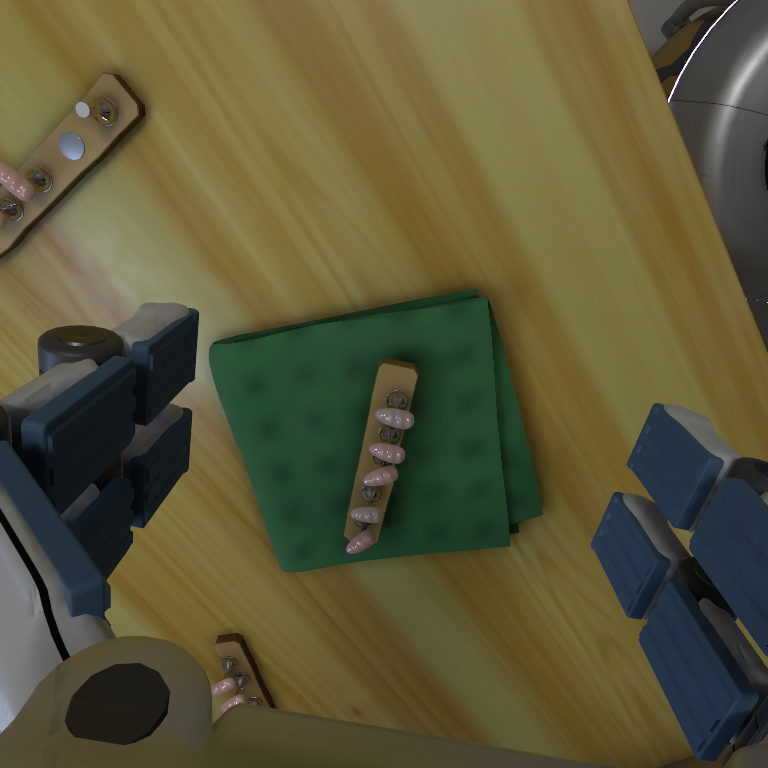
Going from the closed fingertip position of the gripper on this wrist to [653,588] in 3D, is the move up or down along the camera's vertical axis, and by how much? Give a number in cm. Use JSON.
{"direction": "down", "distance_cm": 3.4}

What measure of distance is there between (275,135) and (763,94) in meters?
0.535

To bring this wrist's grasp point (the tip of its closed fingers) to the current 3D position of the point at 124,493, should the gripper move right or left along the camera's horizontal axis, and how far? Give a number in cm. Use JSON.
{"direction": "left", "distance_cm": 6.1}

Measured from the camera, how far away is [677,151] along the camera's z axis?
0.841 feet

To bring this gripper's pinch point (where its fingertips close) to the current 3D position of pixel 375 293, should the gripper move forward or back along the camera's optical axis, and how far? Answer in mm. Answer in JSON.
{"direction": "forward", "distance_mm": 141}

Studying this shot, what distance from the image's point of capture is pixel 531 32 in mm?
240

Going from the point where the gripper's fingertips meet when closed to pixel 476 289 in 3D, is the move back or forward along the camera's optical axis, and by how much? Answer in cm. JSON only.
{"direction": "forward", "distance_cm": 13.3}

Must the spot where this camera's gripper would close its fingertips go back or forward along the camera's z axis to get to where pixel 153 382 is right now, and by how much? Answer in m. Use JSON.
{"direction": "back", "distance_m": 0.031}

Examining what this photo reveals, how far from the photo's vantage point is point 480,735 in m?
0.427

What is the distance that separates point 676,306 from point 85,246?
1.002 ft

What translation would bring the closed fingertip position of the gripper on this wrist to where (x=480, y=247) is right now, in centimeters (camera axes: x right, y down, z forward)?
(4.1, -8.3, 13.0)

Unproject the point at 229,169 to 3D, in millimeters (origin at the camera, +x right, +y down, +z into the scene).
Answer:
(-74, -103, 267)

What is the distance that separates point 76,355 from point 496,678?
1.297ft

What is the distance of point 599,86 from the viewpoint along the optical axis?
24.7 cm

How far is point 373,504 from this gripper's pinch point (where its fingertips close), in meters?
0.166

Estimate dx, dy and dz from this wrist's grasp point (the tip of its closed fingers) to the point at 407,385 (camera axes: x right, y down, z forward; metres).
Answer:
(0.005, -0.014, 0.131)

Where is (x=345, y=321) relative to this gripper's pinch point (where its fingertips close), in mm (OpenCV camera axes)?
(-27, -47, 134)

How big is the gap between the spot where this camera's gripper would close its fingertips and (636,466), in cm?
5.9

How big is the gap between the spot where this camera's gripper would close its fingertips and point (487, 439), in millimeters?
168

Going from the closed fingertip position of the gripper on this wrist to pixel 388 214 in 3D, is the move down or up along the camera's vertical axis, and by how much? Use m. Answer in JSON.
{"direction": "up", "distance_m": 0.098}
